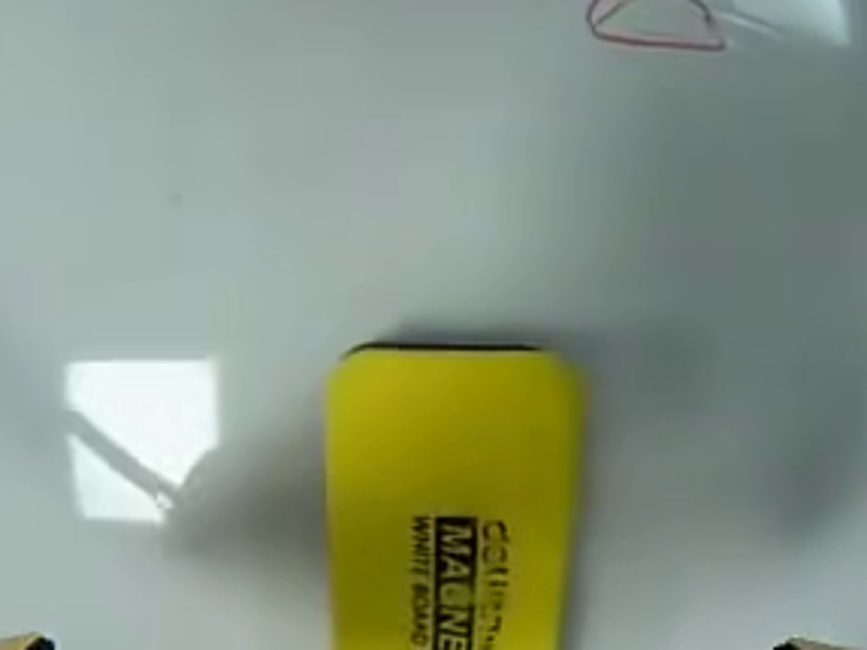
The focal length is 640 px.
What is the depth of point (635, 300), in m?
0.14
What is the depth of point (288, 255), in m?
0.14
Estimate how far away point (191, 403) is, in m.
0.14
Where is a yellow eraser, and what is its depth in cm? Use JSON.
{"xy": [448, 439], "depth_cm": 12.2}
